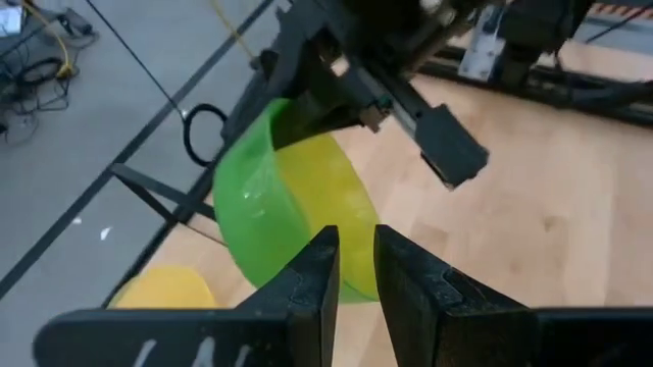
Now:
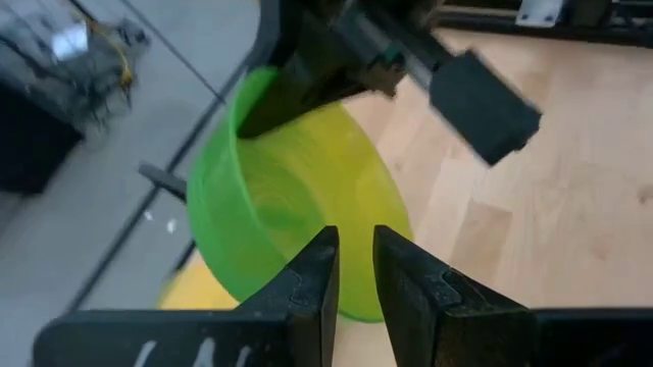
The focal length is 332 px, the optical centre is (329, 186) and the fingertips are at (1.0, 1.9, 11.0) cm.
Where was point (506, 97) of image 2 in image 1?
[467, 139]
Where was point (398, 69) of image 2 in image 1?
[386, 112]
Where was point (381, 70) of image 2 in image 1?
[375, 112]
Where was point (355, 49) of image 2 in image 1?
[356, 94]
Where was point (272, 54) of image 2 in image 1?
[286, 88]
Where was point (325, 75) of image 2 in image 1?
[330, 110]
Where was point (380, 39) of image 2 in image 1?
[375, 88]
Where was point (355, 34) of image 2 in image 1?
[356, 83]
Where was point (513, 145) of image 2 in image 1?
[468, 175]
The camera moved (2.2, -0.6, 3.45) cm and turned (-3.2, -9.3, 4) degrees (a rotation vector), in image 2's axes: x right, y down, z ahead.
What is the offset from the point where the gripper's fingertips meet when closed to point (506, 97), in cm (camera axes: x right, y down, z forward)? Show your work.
Match in image 1: (467, 139)
Lens distortion: small, but the point shifts too little to triangulate reliably
Depth by eye ≈ 9.7 cm
Right of the camera ≈ 5.3 cm
Down from the camera ≈ -2.7 cm
Offset = (right, down, depth) - fingertips = (5.3, -2.7, 9.7) - (1.0, 1.9, 11.0) = (4.3, -4.6, -1.3) cm
Would closing now pinch that exact spot? no
